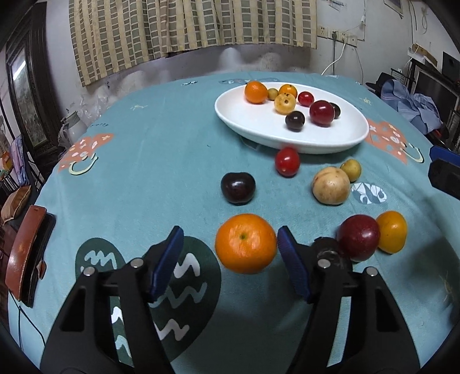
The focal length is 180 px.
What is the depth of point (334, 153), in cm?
20.3
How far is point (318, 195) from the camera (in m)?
0.152
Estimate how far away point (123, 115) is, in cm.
35.8
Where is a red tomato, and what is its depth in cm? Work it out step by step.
Pixel: (286, 160)
Edge pixels: (287, 147), (287, 177)
Apparent span = 177 - 147 = 30 px
Physical span ≈ 3.2 cm
Depth = focal length · physical span / apparent span = 180 · 3.2 / 30 = 19.2 cm
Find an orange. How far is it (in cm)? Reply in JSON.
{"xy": [246, 239], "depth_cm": 10.7}
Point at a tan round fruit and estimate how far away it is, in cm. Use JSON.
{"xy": [331, 182], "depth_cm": 14.3}
